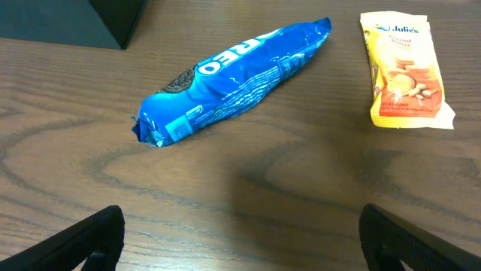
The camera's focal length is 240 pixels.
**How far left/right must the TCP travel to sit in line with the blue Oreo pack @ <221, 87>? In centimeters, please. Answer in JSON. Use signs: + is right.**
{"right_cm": -1.4}

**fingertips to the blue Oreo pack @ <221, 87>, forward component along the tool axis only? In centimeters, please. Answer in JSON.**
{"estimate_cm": 11.9}

